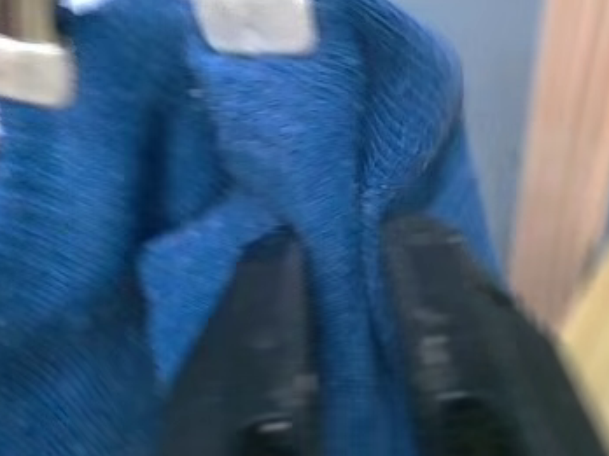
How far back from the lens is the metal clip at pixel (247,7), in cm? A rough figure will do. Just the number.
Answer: 9
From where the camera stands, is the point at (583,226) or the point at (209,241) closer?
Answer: point at (209,241)
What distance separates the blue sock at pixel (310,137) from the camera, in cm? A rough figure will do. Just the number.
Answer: 10
